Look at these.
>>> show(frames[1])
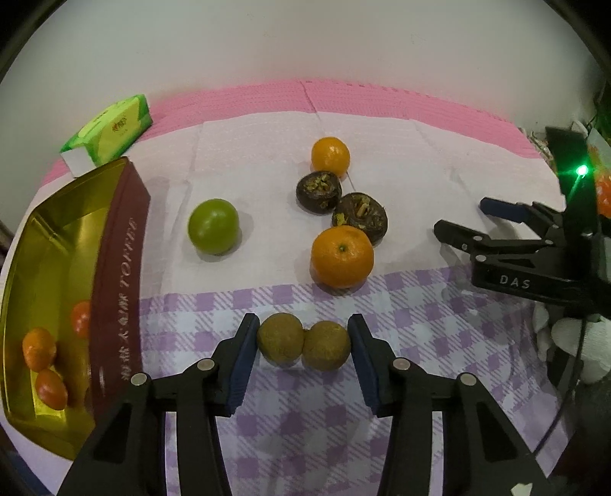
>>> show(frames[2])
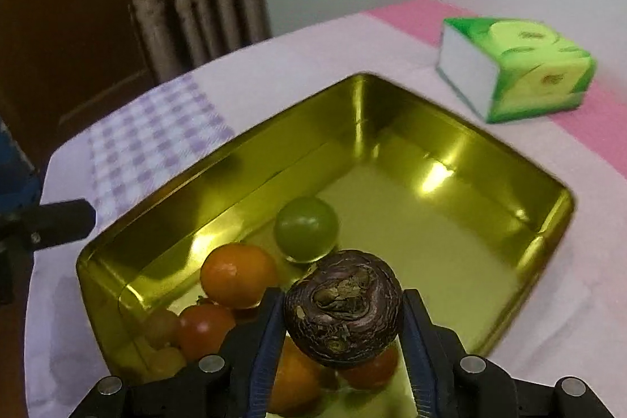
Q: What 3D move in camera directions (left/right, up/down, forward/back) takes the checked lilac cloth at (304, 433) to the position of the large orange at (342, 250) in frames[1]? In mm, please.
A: 22 mm to the right, 102 mm up, 26 mm forward.
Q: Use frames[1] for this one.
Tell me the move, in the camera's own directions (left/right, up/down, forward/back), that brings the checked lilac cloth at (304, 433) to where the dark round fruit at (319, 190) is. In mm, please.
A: 11 mm to the right, 149 mm up, 67 mm forward.
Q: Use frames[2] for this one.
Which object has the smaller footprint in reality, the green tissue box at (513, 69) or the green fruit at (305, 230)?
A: The green fruit.
